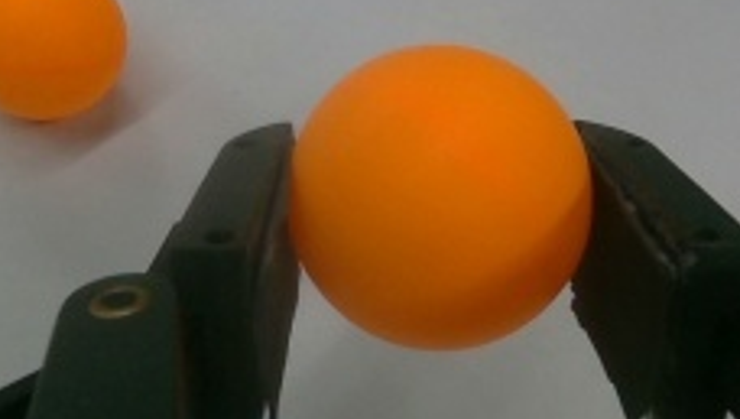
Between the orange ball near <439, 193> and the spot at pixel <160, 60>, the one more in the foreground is the orange ball near <439, 193>.
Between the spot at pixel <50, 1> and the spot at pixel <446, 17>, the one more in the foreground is the spot at pixel <50, 1>.
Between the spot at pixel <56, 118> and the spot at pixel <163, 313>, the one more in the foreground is the spot at pixel <163, 313>.
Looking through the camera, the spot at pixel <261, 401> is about 77mm away.
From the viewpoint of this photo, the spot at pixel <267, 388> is 79mm away.
